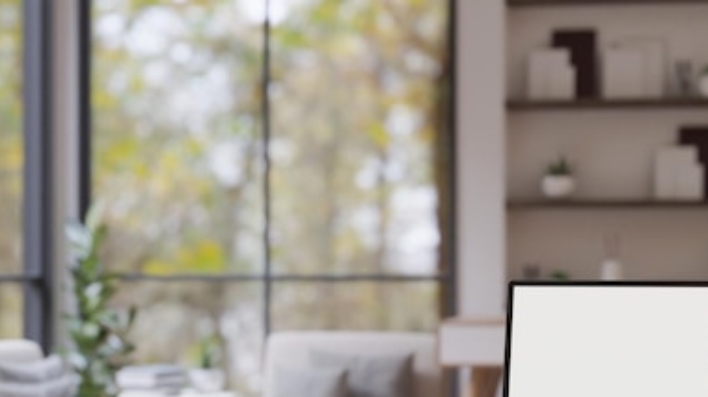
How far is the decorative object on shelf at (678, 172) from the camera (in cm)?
768.0
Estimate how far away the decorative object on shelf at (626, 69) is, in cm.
771.5
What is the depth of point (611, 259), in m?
7.76
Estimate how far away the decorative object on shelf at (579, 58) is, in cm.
780.1
